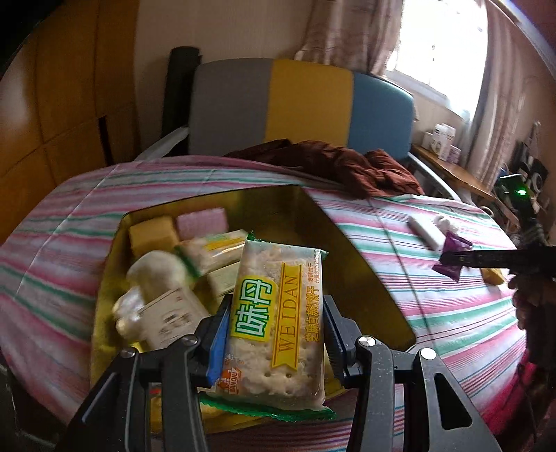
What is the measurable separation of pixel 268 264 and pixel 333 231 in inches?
6.21

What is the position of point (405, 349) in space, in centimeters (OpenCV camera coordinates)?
(11.3, 9.3, 14.6)

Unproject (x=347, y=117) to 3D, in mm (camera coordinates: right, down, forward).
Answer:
(317, -566, 801)

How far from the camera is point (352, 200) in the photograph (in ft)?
1.331

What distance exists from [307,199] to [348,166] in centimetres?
17.3

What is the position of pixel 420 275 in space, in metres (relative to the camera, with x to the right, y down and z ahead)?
(0.223, 0.049, 0.274)

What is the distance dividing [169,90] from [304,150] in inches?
34.89

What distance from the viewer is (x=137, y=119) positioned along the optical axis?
97.4 cm

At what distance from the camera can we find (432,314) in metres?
0.218

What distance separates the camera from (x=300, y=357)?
0.086 meters

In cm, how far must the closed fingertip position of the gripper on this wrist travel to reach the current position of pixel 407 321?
12.4

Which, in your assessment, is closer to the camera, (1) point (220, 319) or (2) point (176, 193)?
(1) point (220, 319)

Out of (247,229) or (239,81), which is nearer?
(247,229)

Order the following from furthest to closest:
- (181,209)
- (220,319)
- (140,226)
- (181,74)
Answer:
(181,74) > (181,209) > (140,226) > (220,319)

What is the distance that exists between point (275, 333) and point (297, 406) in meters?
0.037

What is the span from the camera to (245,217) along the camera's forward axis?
322 millimetres

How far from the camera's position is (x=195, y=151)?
894 millimetres

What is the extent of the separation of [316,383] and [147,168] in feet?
1.917

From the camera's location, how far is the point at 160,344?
0.124 m

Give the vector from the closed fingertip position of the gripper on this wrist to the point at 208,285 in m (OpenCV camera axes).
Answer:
(-0.074, 0.011, 0.089)

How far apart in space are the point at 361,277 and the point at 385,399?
0.587 ft

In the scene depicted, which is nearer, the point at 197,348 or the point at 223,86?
the point at 197,348

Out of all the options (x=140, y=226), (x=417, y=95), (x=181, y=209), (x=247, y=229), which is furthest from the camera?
(x=417, y=95)

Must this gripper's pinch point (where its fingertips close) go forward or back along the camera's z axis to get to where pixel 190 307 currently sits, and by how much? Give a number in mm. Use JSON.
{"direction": "forward", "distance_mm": 20}

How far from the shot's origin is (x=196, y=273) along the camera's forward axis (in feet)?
0.653

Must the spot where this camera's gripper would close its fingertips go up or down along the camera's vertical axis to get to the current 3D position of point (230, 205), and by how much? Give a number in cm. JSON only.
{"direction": "up", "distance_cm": 9.0}

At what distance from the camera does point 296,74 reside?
72.0cm
